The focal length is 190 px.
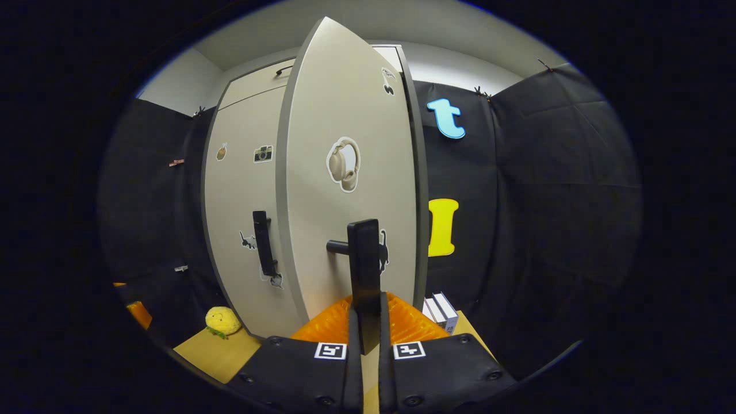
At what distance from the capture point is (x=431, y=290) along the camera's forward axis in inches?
31.44

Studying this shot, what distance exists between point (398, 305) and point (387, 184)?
153 mm

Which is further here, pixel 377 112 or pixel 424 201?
pixel 424 201

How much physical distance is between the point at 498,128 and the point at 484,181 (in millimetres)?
369

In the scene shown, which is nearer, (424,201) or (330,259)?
(330,259)

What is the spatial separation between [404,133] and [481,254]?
83.0cm

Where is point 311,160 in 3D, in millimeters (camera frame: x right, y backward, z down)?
(-43, -127, -42)

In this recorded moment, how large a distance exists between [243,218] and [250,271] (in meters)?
0.123

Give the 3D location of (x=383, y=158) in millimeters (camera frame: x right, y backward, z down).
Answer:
(17, -210, -71)

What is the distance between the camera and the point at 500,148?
2.357 ft

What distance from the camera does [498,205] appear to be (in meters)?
0.765

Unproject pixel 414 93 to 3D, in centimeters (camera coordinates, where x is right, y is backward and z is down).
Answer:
(8.3, -26.5, -24.4)

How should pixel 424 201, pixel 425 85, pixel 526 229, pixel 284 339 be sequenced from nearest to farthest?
pixel 284 339 → pixel 424 201 → pixel 526 229 → pixel 425 85

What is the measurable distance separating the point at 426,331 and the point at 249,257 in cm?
34.9

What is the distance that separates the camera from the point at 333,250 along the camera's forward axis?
0.134m

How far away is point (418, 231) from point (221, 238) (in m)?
0.402

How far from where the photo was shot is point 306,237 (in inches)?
4.79

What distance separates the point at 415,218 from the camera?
10.94 inches

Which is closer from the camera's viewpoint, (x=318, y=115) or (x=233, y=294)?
(x=318, y=115)

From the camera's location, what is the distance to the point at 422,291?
287 millimetres

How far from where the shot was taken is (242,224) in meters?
0.294

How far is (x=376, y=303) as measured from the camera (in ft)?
0.396

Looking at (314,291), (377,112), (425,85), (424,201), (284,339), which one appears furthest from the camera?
(425,85)
